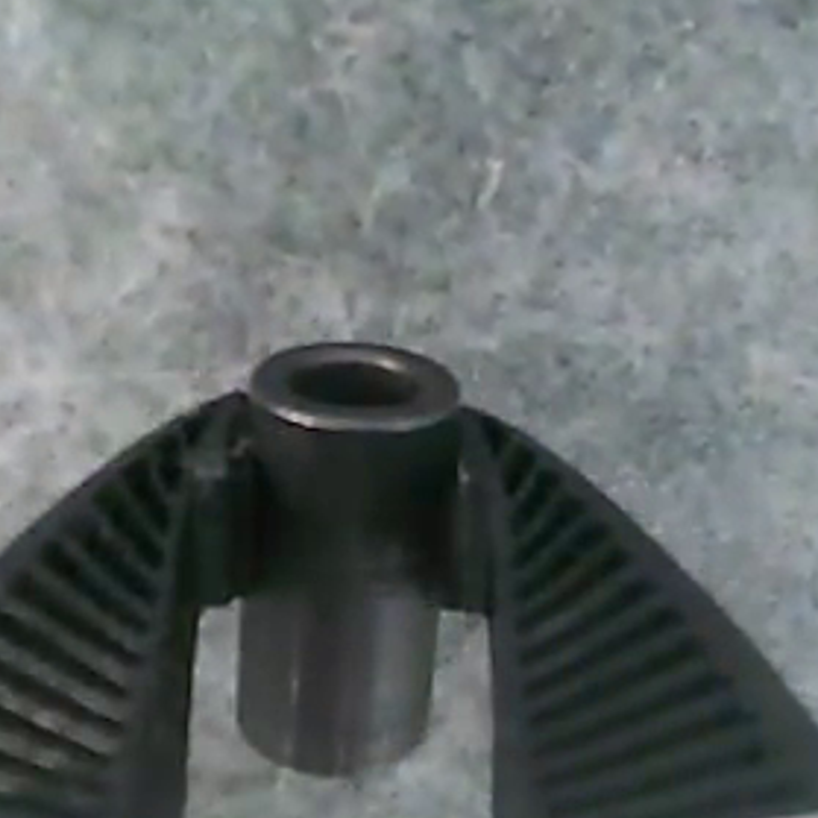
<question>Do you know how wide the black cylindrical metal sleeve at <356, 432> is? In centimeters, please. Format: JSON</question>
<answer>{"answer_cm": 1.7}</answer>
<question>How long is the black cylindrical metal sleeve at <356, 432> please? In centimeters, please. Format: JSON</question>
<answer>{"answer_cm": 3.9}</answer>
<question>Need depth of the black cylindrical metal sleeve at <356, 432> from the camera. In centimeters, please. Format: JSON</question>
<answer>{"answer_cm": 11.1}</answer>
